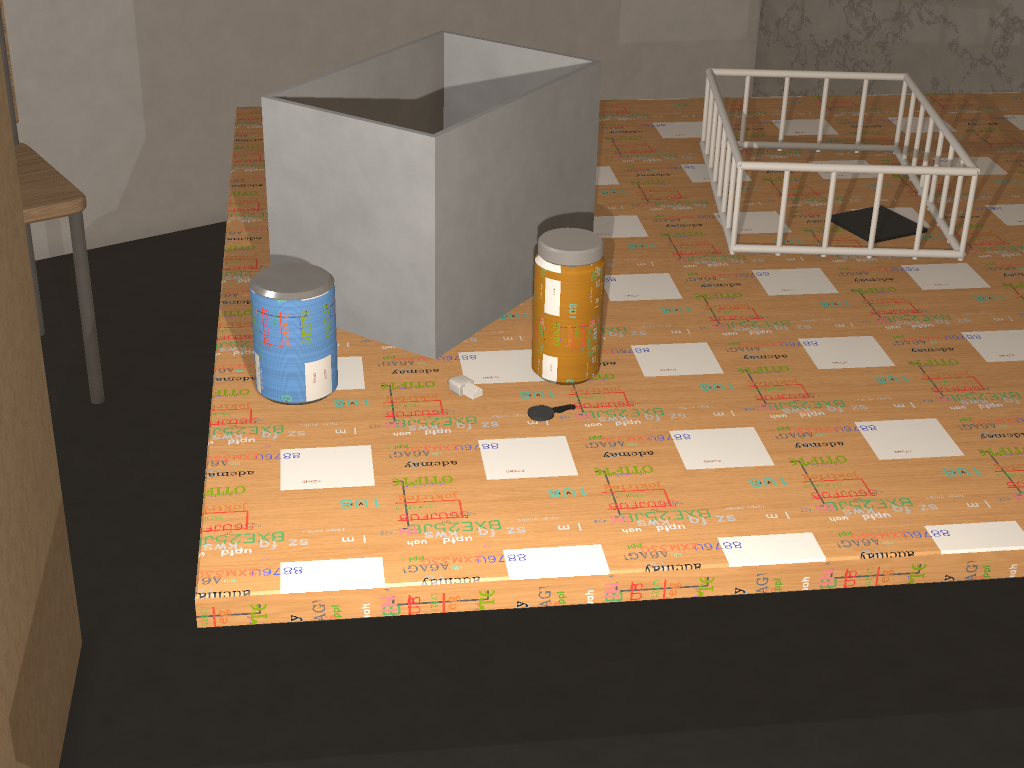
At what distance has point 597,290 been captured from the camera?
53.80 inches

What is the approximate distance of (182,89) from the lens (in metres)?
3.93

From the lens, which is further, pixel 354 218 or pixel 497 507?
pixel 354 218

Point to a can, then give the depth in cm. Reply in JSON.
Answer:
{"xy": [294, 333], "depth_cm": 132.2}

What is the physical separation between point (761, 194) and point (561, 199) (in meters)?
0.38

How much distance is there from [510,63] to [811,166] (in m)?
0.34

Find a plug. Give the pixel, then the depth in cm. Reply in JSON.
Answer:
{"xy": [464, 387], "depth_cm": 137.7}

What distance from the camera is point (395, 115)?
1.62 meters

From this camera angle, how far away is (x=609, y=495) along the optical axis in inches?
48.72

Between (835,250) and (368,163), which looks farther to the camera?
(835,250)

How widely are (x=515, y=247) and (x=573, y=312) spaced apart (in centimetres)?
17.9

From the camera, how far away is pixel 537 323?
1.39 m

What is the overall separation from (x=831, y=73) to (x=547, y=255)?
0.76 metres

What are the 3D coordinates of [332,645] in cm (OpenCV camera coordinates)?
(-29.7, 43.3, 251.8)

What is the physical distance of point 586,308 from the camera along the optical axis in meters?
1.37

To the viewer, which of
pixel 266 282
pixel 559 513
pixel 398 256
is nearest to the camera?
pixel 559 513

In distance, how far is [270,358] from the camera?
1.34 m

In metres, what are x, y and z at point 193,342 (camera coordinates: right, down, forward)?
(-0.732, -0.095, 3.495)

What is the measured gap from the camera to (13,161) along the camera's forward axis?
2.10m
